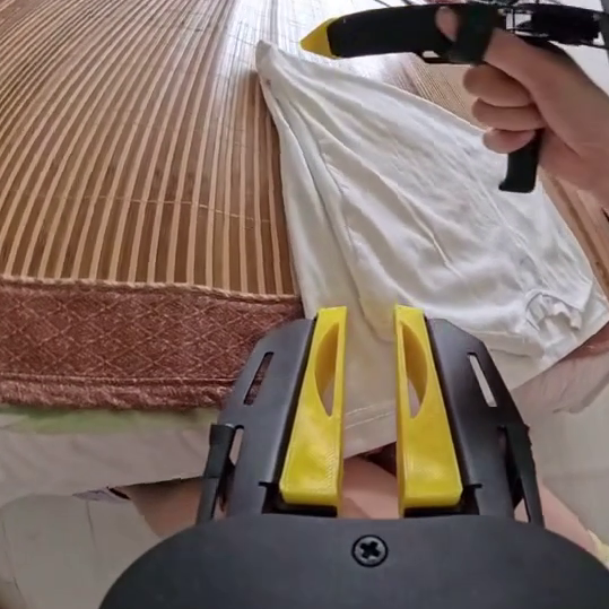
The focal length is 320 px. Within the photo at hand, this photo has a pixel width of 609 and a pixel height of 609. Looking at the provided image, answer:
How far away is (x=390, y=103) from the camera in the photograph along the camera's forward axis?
0.548m

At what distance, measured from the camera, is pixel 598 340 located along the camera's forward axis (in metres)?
0.620

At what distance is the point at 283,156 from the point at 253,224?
0.091m

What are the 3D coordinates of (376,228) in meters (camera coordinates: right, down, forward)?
(0.085, -0.092, 0.370)

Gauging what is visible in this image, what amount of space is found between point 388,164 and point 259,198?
0.212 m

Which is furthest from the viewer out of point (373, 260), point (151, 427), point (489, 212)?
point (489, 212)

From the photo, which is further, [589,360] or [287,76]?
[589,360]

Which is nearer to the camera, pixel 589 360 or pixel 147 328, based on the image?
pixel 147 328

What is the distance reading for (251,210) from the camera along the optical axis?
0.382 m

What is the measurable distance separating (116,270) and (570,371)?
85.6 centimetres

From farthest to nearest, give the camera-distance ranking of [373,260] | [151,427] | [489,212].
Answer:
[489,212] > [373,260] > [151,427]

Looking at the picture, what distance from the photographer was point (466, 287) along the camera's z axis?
1.354 feet

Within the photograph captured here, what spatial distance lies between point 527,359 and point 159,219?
539 mm

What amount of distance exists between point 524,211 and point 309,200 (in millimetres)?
587

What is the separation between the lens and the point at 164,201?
13.10 inches

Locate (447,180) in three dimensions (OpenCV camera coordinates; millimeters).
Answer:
(251, -228, 508)

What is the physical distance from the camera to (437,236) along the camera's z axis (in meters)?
0.429

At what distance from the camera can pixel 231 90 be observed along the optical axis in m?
0.461

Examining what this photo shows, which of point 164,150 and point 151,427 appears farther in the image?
point 164,150

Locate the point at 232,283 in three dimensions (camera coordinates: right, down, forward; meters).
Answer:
(-0.076, -0.022, 0.330)

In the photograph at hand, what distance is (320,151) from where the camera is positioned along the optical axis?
1.294ft

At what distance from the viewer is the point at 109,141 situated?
1.112 ft

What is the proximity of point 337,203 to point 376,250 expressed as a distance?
0.071 meters
